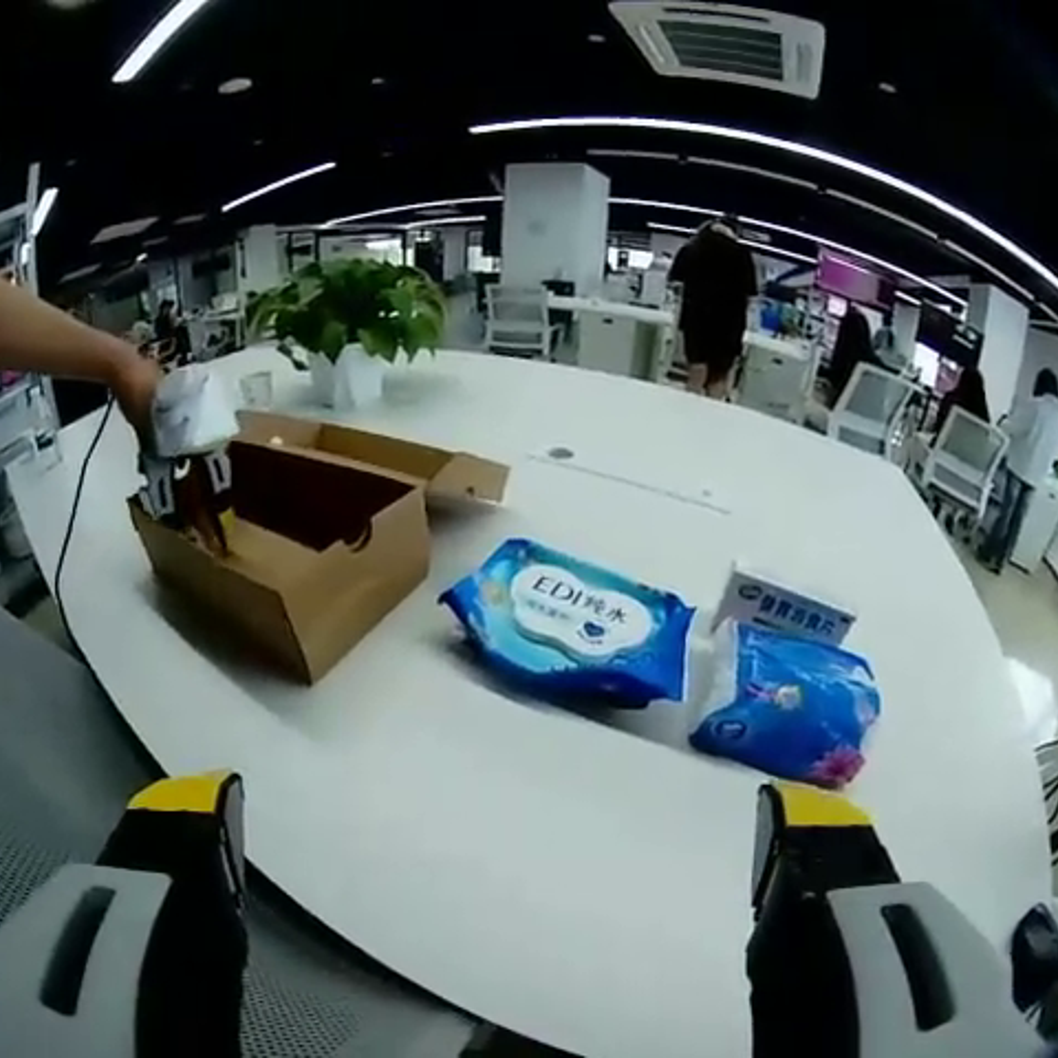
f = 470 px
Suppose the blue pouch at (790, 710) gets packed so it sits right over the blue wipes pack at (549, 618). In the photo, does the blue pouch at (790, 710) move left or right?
Left
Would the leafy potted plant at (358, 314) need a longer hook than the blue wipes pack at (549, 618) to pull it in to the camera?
Yes
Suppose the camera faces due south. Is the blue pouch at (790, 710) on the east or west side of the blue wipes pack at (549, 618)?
West
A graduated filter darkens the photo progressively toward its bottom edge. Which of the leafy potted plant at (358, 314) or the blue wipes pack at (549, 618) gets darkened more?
The blue wipes pack
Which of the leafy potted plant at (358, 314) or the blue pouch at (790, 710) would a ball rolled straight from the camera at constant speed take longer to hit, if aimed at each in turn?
The leafy potted plant
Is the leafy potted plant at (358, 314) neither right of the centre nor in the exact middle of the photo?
Yes
